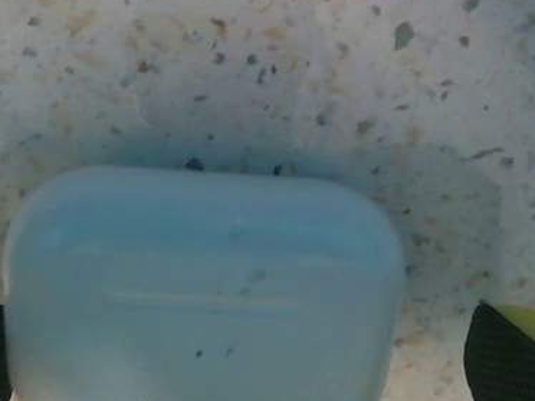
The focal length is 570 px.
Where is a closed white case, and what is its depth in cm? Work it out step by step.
Location: (200, 306)
Edge pixels: (4, 295), (396, 322)
Size in the image = √((396 − 4)² + (322 − 295)²) = 393 px
Real size ≈ 5.8 cm
Depth = focal length × real size / size in the image = 570 × 5.8 / 393 = 8.4 cm
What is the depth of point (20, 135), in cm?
9.3
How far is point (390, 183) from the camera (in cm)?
9.5
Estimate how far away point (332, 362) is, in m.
0.082
